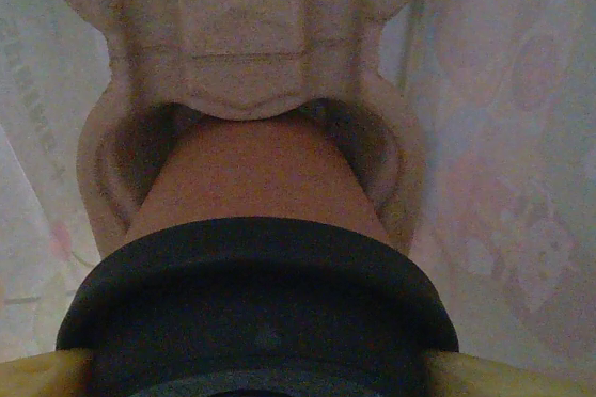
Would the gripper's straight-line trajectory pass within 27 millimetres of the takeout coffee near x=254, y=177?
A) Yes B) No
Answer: B
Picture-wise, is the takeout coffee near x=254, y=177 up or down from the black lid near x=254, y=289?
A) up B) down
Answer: A
